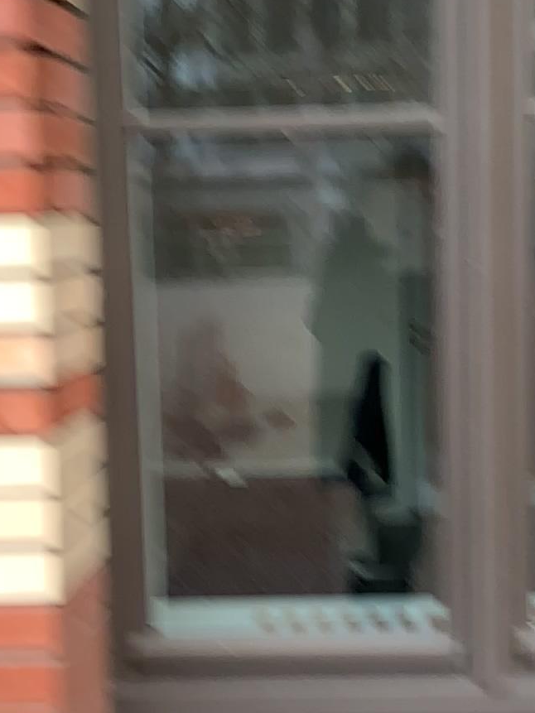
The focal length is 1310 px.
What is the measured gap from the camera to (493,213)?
71.0 inches

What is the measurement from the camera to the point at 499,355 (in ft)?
6.00

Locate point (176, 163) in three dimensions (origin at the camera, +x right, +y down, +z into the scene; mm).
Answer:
(-130, -278, 1908)

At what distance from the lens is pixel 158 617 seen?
6.51 feet

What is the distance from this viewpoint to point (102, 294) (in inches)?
67.3

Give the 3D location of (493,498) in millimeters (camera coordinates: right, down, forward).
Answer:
(320, 202, 1842)

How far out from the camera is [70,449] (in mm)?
1708

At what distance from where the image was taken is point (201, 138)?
1894 mm

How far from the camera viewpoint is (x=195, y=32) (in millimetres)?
1888

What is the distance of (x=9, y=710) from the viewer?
1.73 meters

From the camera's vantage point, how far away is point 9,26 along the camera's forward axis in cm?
168
